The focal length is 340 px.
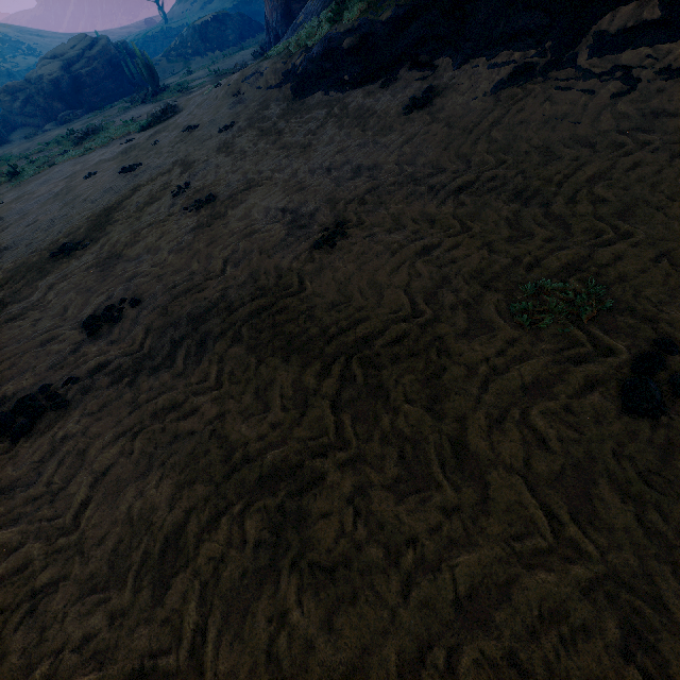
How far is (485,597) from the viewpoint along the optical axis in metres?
1.70

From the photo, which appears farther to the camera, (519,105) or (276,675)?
(519,105)

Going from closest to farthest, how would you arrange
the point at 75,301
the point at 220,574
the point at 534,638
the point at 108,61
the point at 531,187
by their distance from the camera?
the point at 534,638, the point at 220,574, the point at 531,187, the point at 75,301, the point at 108,61

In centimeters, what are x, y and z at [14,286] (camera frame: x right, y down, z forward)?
(-603, -99, 630)

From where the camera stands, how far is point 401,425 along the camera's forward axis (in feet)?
7.91

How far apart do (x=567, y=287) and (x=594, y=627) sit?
2330 mm

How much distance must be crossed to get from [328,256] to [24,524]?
143 inches

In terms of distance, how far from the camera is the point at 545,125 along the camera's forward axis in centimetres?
443

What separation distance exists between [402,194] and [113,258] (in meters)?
5.05

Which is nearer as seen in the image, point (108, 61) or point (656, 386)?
point (656, 386)

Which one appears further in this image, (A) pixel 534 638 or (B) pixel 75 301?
(B) pixel 75 301

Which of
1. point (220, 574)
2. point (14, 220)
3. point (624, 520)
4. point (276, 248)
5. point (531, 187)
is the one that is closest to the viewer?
point (624, 520)

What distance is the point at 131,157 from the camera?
11375 mm

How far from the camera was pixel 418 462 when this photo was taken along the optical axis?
2.25m

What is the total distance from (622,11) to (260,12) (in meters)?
73.7

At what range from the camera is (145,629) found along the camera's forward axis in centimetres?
185

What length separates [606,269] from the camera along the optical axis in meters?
2.89

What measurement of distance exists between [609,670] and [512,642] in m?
0.36

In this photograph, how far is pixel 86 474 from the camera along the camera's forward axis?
108 inches

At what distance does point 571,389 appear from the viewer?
7.48ft

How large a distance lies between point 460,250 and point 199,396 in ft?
9.83

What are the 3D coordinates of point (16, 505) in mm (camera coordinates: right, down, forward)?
(-2492, 1273, 2619)

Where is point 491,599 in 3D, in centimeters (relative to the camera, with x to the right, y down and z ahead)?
(75, 129, 169)
